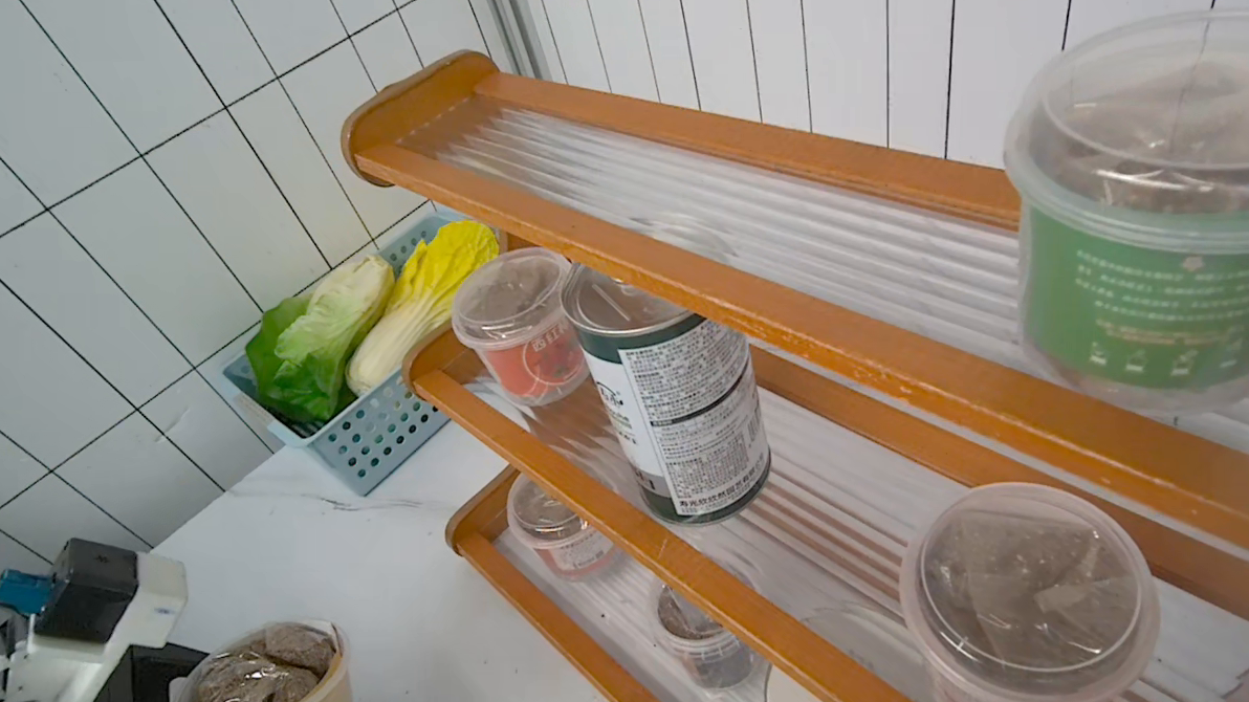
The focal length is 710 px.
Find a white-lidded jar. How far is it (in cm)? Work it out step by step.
Pixel: (1032, 604)
Edges: (931, 676), (1124, 533)
Apparent size = sqrt((1124 - 931)^2 + (676 - 533)^2) = 240 px
Actual size: about 8.1 cm
Distance from the camera = focal length * actual size / apparent size = 710 * 8.1 / 240 = 24.0 cm
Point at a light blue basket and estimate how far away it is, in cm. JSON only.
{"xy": [389, 420], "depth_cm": 66.1}
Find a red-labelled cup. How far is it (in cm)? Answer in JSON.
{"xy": [508, 320], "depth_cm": 40.4}
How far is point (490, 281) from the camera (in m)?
0.432
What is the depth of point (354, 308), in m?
0.704
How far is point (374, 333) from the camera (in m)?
0.707
